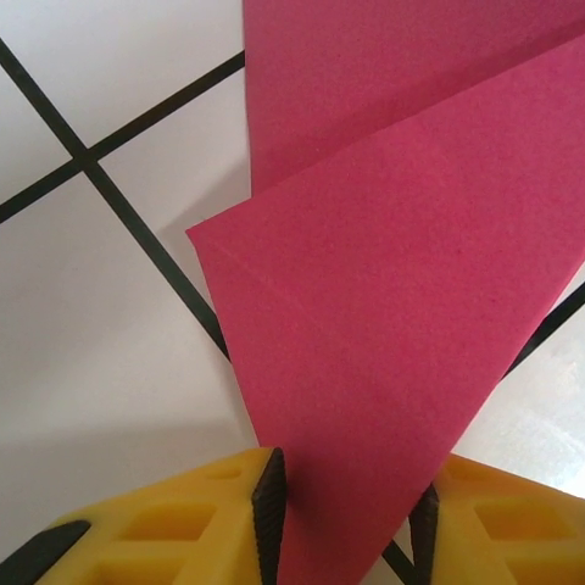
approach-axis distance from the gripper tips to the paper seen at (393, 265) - 1 centimeter
